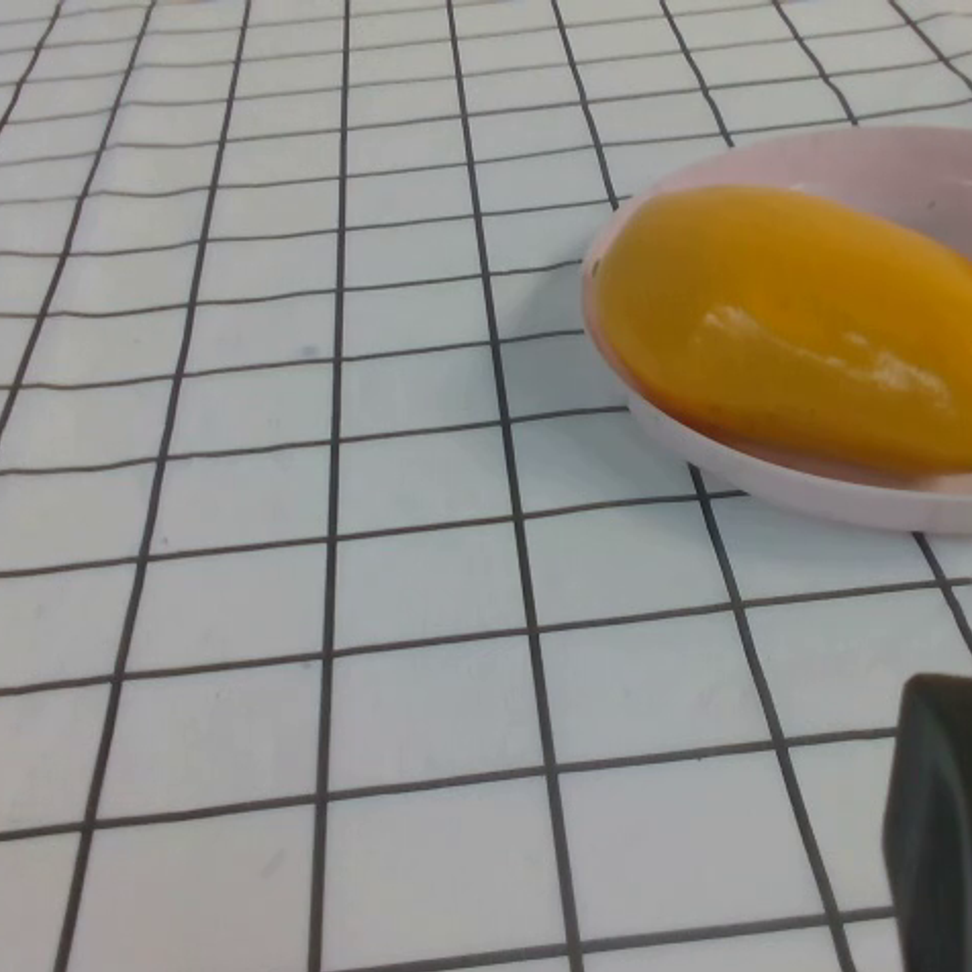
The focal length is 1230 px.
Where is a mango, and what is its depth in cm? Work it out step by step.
Location: (779, 317)
Edges: (799, 449), (842, 206)
Apparent size = sqrt((842 - 799)^2 + (449 - 206)^2) = 247 px
Real size: about 6.4 cm
Distance from the camera = focal length * real size / apparent size = 1230 * 6.4 / 247 = 31.9 cm
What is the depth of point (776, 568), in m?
0.29
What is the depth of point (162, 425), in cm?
35.6
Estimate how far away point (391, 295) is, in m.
0.40
